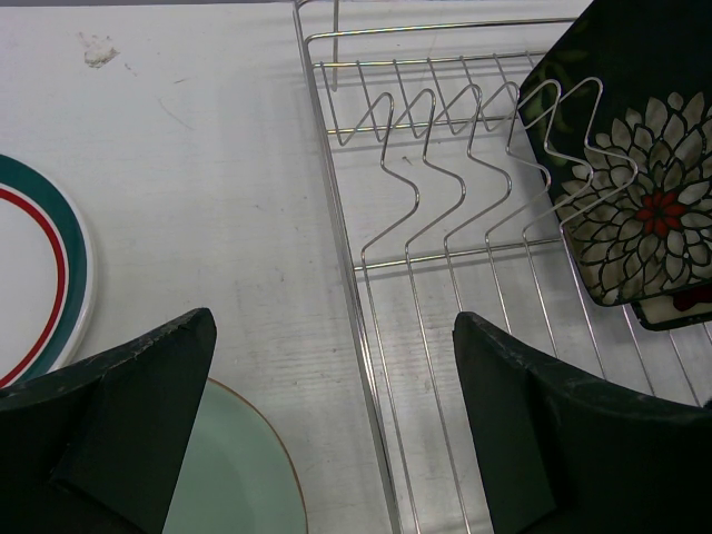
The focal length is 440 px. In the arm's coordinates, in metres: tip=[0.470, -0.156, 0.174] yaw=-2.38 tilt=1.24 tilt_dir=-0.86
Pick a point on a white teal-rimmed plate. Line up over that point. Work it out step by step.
White teal-rimmed plate: pixel (48, 269)
Where the gripper would land: (310, 375)
Error right in the picture ≈ -0.177 m
Error up in the picture ≈ 0.062 m
Picture right, in the arm's axes = (cos(yaw), sin(yaw)) = (cos(-2.38), sin(-2.38)) = (-0.724, -0.690)
Picture up, in the arm's axes = (-sin(yaw), cos(yaw)) = (0.690, -0.724)
Move = error right × picture right + error up × picture up = -0.177 × (-0.724, -0.690) + 0.062 × (0.690, -0.724) = (0.171, 0.077) m
Target = tip + move = (0.470, -0.156) + (0.171, 0.077) = (0.641, -0.079) m
Distance to move = √(0.171² + 0.077²) = 0.188 m
Lined up before moving (within 0.02 m)? 0.188 ≥ 0.02, so no
